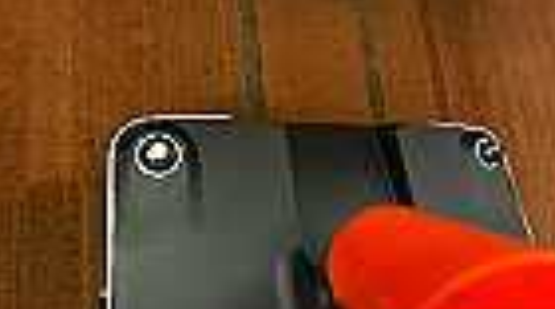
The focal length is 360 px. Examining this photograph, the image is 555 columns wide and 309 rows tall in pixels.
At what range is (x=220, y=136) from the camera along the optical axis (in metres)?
0.479

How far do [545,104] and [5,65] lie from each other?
1.332 metres

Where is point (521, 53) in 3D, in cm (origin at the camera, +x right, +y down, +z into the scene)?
(76.2, -31.6, 111.8)

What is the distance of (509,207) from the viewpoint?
630mm

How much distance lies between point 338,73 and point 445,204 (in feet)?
1.484

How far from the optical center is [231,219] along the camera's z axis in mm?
448

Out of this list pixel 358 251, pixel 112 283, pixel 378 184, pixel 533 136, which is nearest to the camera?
pixel 358 251

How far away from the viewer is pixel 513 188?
632 millimetres

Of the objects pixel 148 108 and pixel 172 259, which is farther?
pixel 148 108

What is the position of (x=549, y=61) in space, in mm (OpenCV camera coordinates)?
(844, -290, 1108)

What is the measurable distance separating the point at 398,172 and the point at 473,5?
79.6cm

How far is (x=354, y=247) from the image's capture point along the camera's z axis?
159mm

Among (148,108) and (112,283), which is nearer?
(112,283)

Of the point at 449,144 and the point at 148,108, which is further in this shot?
the point at 148,108

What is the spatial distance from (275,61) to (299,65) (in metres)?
0.061

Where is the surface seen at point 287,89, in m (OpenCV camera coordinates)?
(0.024, -0.155, 0.858)

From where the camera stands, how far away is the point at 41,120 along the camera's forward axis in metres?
0.683

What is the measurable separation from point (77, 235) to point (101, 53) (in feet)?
1.181

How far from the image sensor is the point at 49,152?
674 mm

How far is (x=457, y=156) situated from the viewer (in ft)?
2.048

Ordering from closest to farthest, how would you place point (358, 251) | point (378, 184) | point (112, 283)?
point (358, 251), point (112, 283), point (378, 184)

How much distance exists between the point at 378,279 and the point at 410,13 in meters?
1.043

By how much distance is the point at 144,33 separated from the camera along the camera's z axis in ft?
2.522
